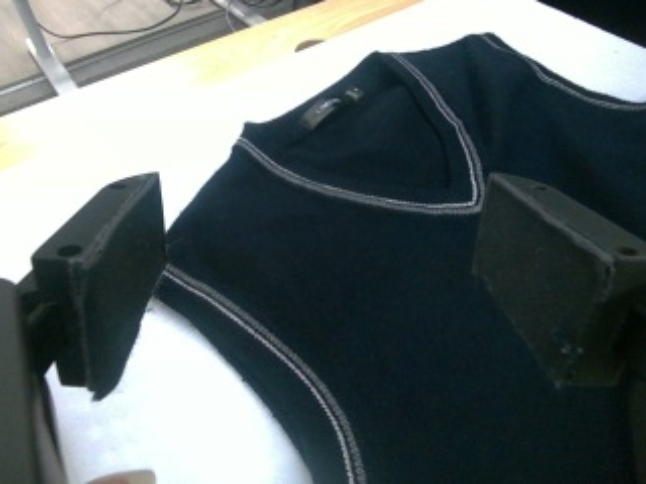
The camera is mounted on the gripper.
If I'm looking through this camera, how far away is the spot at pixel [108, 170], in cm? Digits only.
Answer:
31.2
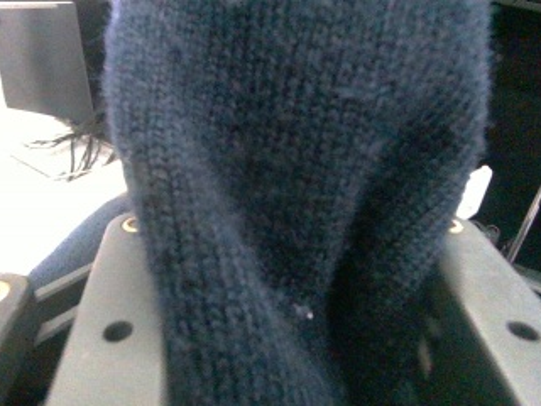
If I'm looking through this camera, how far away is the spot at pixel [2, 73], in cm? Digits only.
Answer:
163.4
